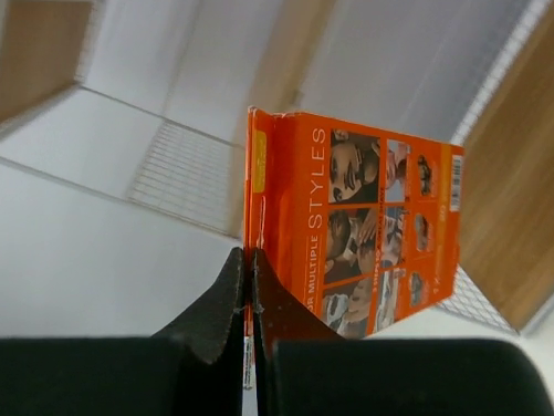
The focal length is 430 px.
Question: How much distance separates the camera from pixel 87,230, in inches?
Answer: Its depth is about 21.1 in.

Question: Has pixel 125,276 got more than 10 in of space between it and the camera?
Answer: yes

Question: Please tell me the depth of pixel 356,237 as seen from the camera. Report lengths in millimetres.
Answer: 187 mm, roughly.

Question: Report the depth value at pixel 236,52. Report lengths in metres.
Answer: Roughly 0.487 m.

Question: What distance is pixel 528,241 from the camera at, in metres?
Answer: I'd say 0.345 m.

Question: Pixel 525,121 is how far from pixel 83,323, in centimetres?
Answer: I get 58.6 cm.

